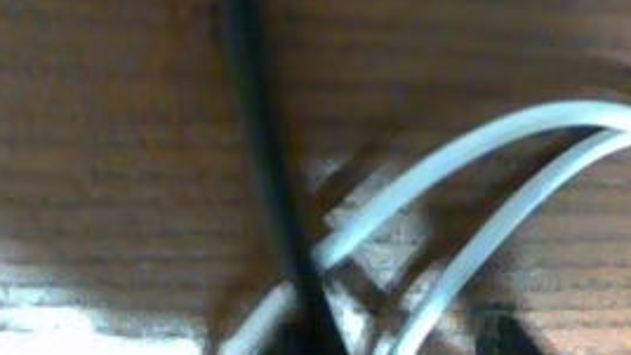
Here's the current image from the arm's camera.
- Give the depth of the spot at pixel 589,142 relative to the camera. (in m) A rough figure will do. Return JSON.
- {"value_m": 0.09}
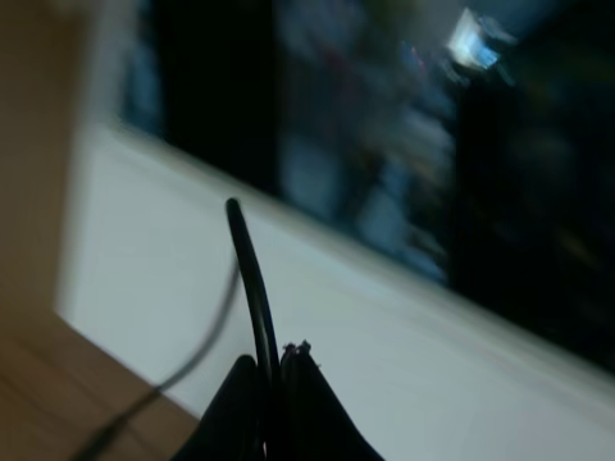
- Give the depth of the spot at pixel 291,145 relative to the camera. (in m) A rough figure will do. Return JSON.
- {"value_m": 0.51}
